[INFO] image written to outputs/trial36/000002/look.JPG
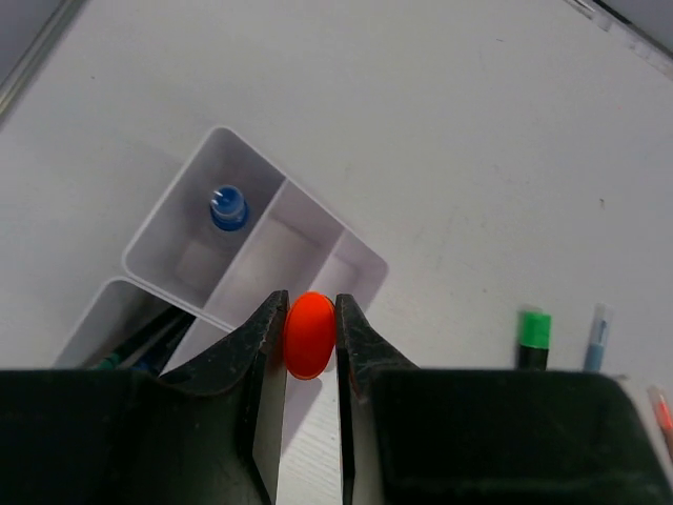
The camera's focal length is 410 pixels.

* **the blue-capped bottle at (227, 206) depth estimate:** 0.223 m
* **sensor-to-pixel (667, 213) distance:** 0.442 m
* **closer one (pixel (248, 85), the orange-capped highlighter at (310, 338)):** The orange-capped highlighter at (310, 338)
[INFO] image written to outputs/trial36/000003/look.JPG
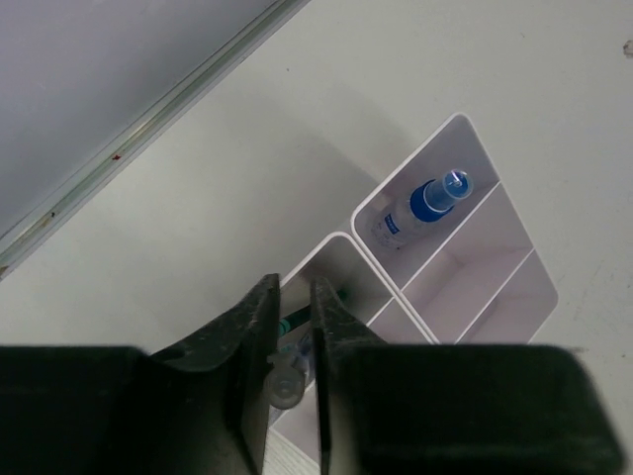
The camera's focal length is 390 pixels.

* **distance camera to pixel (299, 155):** 0.341 m
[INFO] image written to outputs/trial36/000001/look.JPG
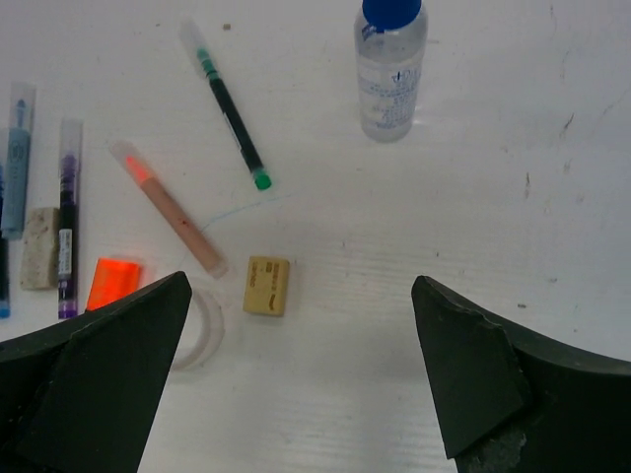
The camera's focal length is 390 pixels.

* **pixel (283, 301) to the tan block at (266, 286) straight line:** 0.013 m
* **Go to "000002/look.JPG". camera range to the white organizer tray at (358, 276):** 0.370 m
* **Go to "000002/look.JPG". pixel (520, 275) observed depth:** 0.405 m
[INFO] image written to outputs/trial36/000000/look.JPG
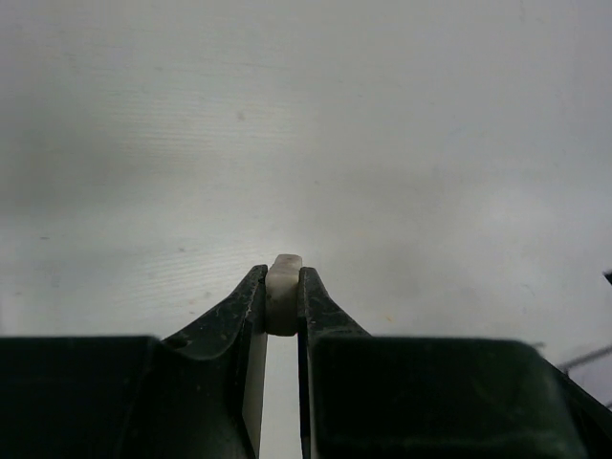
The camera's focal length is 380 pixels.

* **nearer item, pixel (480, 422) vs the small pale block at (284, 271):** Pixel (480, 422)
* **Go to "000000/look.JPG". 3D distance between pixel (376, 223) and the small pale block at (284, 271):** 0.257 m
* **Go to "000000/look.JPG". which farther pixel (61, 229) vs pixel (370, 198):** Pixel (370, 198)
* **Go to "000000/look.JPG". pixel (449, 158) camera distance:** 0.408 m
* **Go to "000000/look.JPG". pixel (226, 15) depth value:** 0.290 m
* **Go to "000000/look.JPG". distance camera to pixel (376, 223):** 0.381 m
